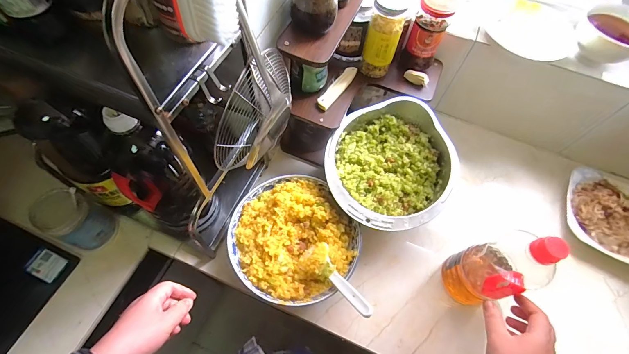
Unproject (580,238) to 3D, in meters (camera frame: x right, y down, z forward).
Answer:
(0.531, 0.122, 0.610)

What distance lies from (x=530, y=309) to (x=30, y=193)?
3.389 feet

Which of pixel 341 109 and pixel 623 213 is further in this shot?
pixel 623 213

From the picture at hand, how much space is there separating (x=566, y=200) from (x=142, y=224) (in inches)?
34.34

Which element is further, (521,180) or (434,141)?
(521,180)

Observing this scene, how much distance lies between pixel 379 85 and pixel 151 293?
523 millimetres

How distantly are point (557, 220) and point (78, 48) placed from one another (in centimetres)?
88.5

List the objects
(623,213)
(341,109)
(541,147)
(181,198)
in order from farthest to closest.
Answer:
(541,147) > (623,213) > (341,109) > (181,198)

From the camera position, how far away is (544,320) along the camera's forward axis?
0.385 m

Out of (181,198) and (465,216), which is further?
(465,216)

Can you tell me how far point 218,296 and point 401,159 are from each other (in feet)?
3.033

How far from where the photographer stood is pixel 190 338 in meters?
1.088

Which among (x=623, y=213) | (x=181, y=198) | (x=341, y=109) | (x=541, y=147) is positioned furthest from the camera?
(x=541, y=147)

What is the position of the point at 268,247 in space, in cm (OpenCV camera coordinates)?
(-7.7, 11.7, 50.9)

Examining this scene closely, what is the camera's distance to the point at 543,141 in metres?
0.728

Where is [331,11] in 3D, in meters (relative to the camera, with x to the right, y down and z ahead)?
(0.024, -0.237, 0.438)

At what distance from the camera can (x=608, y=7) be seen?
56.6cm

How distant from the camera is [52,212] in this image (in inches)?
19.38

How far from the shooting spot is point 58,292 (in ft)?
1.717

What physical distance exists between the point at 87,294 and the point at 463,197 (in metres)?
0.746

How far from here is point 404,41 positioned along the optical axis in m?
0.619

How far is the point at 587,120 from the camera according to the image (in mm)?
646

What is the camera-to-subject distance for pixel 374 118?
0.628 m
